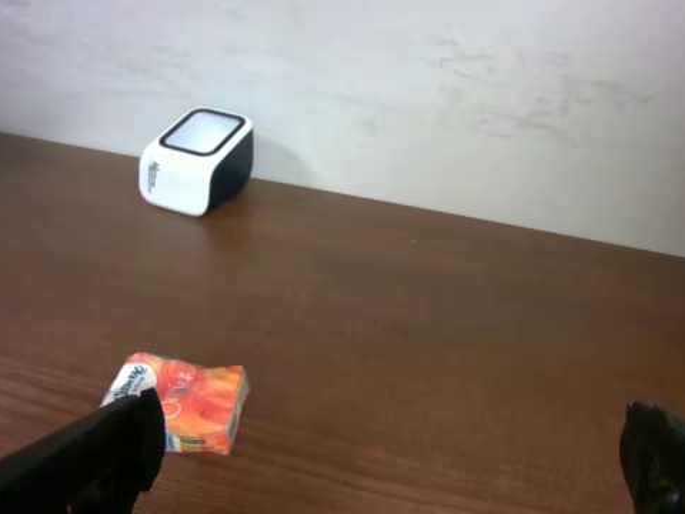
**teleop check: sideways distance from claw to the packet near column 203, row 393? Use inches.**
left 4.2 inches

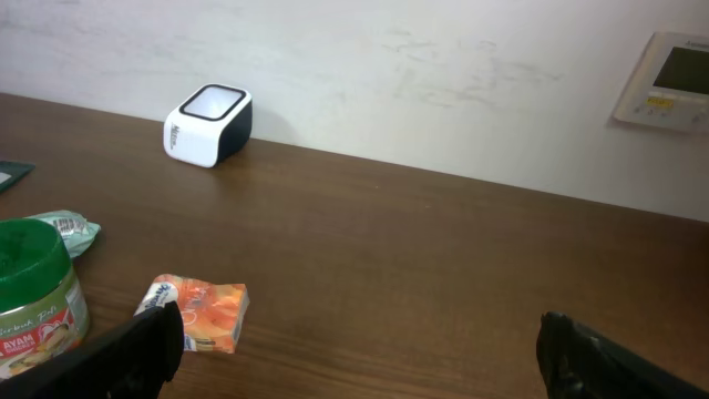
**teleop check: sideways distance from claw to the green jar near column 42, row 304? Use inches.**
left 7.4 inches

